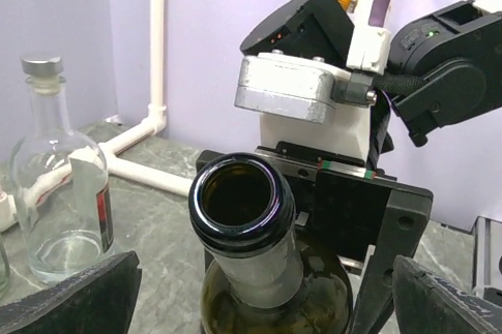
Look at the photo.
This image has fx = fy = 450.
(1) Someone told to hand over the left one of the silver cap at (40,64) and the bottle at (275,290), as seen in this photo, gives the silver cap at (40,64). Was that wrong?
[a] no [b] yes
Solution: a
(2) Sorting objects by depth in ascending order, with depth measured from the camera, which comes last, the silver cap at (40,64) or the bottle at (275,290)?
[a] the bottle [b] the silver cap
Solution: b
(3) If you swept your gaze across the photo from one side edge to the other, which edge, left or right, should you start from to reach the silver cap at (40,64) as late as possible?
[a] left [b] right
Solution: b
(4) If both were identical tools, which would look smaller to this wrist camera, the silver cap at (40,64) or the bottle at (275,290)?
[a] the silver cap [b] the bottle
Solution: a
